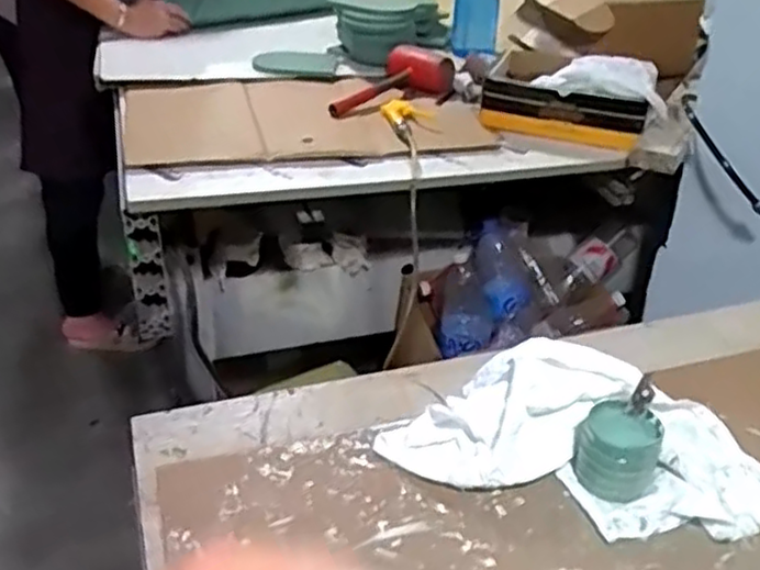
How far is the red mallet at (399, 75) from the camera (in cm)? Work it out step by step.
Opposite edges: (329, 105), (454, 77)
Actual size: about 25.0 cm
Size in the image = sqrt((454 - 329)^2 + (105 - 77)^2) = 128 px
Focal length: about 790 px
Distance = focal length * actual size / size in the image = 790 * 25.0 / 128 = 154.3 cm
